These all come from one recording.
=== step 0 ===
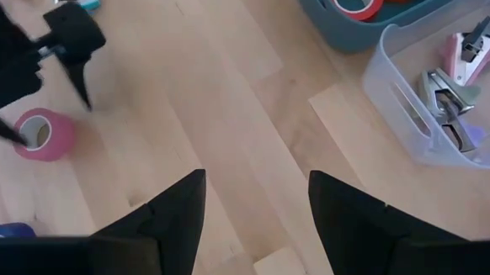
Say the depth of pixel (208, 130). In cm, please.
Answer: 31.3 centimetres
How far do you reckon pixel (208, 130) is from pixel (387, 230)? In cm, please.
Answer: 26.2 centimetres
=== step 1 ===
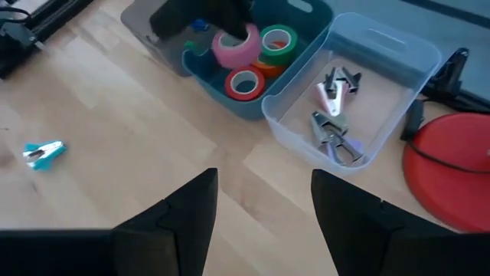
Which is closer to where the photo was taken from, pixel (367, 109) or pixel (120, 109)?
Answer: Pixel (367, 109)
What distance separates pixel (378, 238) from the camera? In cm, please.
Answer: 6.3 centimetres
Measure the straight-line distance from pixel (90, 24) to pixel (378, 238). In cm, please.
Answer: 66.3 centimetres
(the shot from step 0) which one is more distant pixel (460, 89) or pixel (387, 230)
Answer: Pixel (460, 89)
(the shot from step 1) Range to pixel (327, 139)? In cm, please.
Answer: 33.4 centimetres
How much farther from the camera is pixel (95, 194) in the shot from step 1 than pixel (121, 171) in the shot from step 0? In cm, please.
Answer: 6.4 centimetres
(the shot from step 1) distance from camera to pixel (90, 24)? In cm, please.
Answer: 54.1 centimetres
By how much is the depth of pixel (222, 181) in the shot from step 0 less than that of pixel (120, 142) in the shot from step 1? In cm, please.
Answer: 10.7 centimetres
